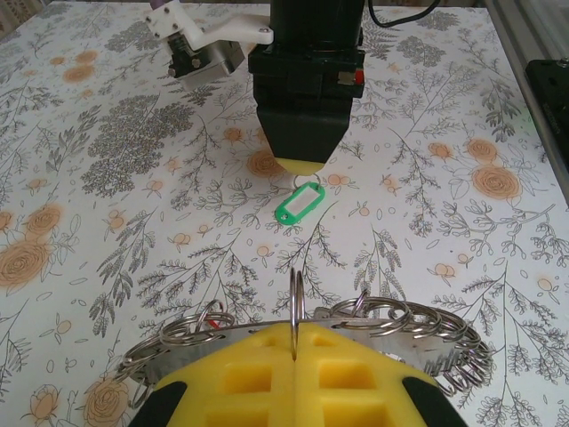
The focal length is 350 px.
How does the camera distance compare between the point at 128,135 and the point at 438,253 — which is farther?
the point at 128,135

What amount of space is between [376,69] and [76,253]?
36.9 cm

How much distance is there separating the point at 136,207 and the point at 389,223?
0.709 feet

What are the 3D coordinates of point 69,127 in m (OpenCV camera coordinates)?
(-0.239, -0.095, 0.376)

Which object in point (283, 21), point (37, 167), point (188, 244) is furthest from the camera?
point (37, 167)

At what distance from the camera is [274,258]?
0.265 m

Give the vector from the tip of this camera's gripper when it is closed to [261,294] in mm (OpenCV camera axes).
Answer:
(-20, 23, 153)

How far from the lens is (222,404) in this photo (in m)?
0.058

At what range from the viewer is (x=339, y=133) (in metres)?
0.222

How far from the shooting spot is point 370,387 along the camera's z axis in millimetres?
68

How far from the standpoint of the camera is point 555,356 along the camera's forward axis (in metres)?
0.212

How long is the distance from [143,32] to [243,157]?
0.320 m

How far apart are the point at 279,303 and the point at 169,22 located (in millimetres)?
191

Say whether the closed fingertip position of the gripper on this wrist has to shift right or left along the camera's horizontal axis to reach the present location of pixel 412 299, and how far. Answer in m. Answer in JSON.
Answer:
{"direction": "right", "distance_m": 0.085}

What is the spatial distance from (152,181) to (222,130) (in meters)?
0.090

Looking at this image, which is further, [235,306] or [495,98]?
[495,98]

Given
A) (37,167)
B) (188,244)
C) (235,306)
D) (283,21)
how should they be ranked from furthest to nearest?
(37,167), (188,244), (235,306), (283,21)

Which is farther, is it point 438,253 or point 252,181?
point 252,181

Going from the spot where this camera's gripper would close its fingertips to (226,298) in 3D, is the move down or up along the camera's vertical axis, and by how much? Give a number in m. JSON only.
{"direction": "down", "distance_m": 0.026}

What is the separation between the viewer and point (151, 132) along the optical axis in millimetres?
364

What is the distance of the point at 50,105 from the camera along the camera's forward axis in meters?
0.403

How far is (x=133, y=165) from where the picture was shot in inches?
13.19

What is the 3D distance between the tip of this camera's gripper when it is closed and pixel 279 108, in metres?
0.159

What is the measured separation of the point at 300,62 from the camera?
0.618 ft

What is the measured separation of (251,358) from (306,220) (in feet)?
0.707

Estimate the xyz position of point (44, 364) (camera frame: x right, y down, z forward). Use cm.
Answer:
(-15.9, 9.8, 22.5)

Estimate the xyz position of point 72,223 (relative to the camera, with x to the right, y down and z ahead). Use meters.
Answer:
(-0.185, 0.008, 0.295)
